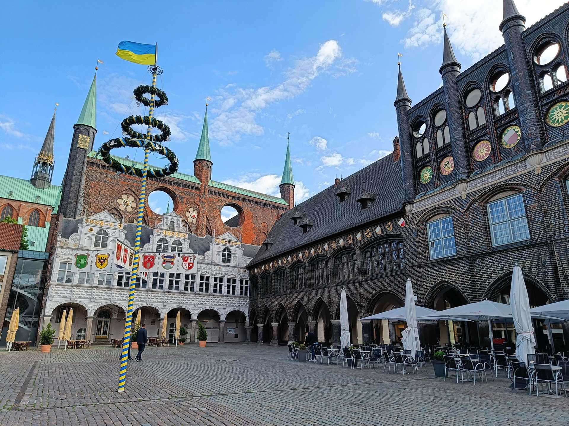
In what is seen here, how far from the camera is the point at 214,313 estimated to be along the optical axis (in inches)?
1564

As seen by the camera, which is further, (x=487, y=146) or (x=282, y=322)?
(x=282, y=322)

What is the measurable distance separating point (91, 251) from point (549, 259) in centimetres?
3170

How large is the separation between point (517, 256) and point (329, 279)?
13700 mm

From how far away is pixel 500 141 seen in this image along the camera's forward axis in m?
16.9

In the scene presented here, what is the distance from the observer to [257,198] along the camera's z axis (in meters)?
50.5

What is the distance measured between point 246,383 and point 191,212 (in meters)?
36.1

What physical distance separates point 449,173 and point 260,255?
958 inches

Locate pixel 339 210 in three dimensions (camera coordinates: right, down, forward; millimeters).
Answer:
(4156, -189, 29438)

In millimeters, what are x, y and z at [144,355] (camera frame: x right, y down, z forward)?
(-7170, 7306, 20047)

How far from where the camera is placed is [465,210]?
58.4 feet

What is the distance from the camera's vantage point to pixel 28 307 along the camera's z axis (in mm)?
32469

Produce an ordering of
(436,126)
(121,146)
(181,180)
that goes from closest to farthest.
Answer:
(121,146)
(436,126)
(181,180)

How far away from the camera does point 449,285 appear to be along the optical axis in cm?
1814

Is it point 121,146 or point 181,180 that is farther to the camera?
point 181,180

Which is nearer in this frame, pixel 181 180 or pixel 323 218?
pixel 323 218

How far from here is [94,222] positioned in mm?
33719

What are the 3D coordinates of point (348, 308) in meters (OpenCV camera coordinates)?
(4.77, 7.10, 29.08)

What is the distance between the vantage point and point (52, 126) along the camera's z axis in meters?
65.6

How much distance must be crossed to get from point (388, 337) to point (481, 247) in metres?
13.2

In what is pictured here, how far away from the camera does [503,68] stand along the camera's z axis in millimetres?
17234

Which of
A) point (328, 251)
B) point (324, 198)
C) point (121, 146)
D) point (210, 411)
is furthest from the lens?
point (324, 198)

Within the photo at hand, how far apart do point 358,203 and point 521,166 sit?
12.9 metres
